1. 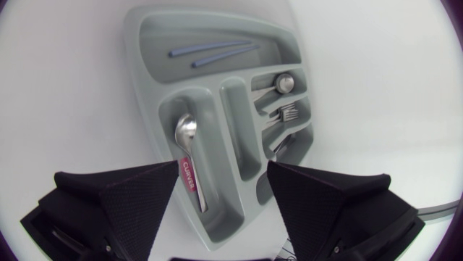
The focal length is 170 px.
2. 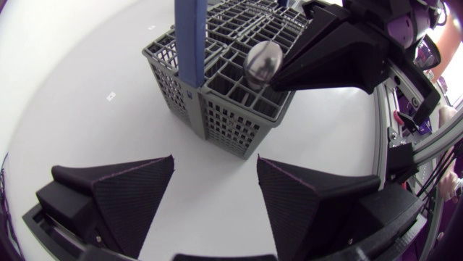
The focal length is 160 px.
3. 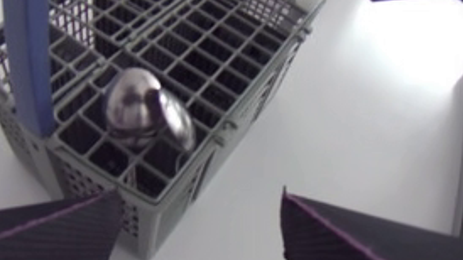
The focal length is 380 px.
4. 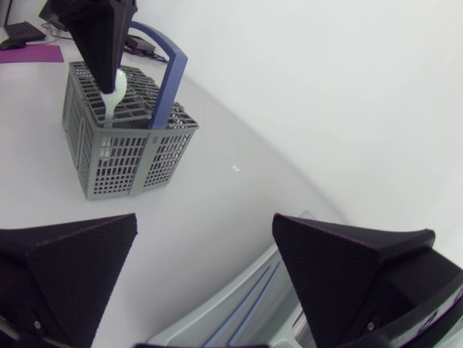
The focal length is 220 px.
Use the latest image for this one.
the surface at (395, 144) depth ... 50.5 centimeters
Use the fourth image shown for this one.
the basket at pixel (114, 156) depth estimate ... 22.6 centimeters
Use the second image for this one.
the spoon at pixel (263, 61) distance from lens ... 10.7 centimeters
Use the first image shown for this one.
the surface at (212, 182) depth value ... 20.1 centimeters
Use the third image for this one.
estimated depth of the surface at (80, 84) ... 18.4 centimeters
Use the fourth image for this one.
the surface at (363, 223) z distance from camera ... 59.4 centimeters
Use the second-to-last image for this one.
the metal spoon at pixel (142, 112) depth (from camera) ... 16.4 centimeters
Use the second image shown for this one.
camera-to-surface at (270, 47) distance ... 10.5 centimeters
